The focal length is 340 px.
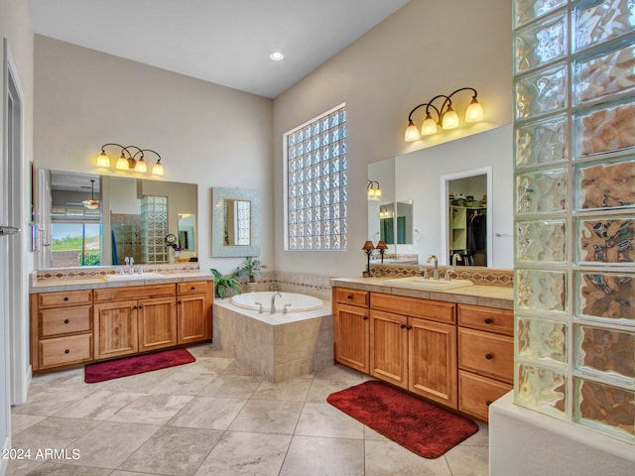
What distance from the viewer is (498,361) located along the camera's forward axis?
197 cm

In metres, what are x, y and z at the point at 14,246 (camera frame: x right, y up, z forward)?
(-2.11, -0.06, 2.38)

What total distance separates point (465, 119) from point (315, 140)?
214 cm

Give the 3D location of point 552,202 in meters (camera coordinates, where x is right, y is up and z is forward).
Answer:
(0.77, 0.12, 1.12)

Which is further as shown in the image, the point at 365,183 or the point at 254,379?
the point at 365,183

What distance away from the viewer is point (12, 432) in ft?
6.77

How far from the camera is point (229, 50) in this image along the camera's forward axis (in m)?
3.73

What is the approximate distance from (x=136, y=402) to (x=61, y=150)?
8.79ft

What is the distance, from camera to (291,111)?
4.64 m

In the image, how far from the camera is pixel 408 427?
2080 millimetres

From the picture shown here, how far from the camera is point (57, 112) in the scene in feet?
11.4

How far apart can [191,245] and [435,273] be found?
2927 millimetres

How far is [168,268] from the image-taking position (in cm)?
411

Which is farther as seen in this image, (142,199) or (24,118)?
(142,199)

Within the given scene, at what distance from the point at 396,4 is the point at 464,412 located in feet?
11.0

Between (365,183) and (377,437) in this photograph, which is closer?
(377,437)

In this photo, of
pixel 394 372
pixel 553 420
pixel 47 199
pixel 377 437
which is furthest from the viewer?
pixel 47 199

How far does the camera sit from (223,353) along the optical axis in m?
3.53

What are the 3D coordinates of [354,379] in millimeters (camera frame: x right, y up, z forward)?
(307, -1168, 2830)

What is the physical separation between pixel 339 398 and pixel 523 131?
207cm

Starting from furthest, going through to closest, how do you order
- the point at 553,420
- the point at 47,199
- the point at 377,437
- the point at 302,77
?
the point at 302,77, the point at 47,199, the point at 377,437, the point at 553,420

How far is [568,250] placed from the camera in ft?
3.53

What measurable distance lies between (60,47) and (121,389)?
11.2 feet
